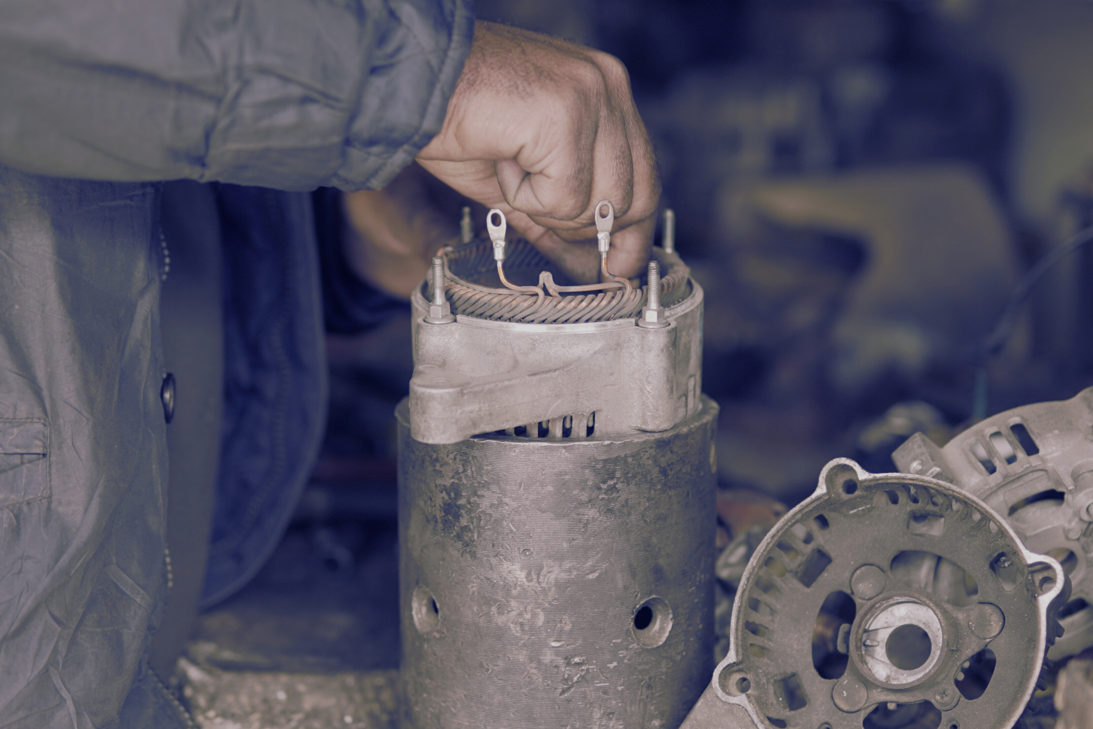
the coiled copper wire at (541, 303) distance from pixel (604, 403) ... 0.057 m
pixel (253, 110) range from camera ... 0.657 m
d(pixel (271, 82), the motor metal casing at (555, 371)) ... 0.186 m
estimated depth of the motor metal casing at (555, 371) ... 0.700 m
estimated 3D distance, pixel (253, 110) to pixel (688, 431) ... 0.262 m
